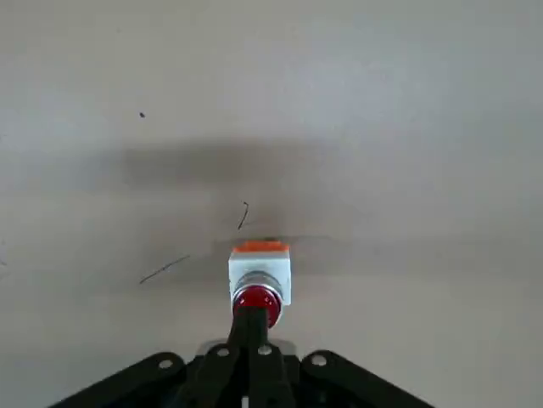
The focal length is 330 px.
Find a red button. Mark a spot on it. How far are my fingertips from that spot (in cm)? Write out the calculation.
Where the fingertips would meet: pixel (254, 320), depth ≈ 15.6 cm
Red button: pixel (259, 297), depth ≈ 17.1 cm
Ahead = object depth - fingertip depth = 17.1 - 15.6 = 1.5 cm
Right of the fingertips ≈ 0.2 cm
Down from the fingertips ≈ -0.7 cm
Straight-line distance = sqrt(ahead^2 + right^2 + down^2) = sqrt(1.5^2 + 0.2^2 + (-0.7)^2) = 1.7 cm
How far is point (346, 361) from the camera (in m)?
0.101
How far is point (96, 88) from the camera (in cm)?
22.2
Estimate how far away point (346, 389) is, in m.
0.088
